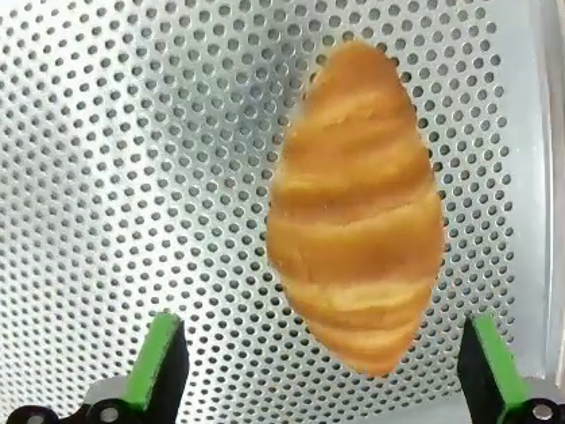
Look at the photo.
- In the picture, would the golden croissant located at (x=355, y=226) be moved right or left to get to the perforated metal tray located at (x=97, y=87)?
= left
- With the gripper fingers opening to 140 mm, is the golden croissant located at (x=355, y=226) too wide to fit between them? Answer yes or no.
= no
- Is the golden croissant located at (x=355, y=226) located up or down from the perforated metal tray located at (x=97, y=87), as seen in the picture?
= down
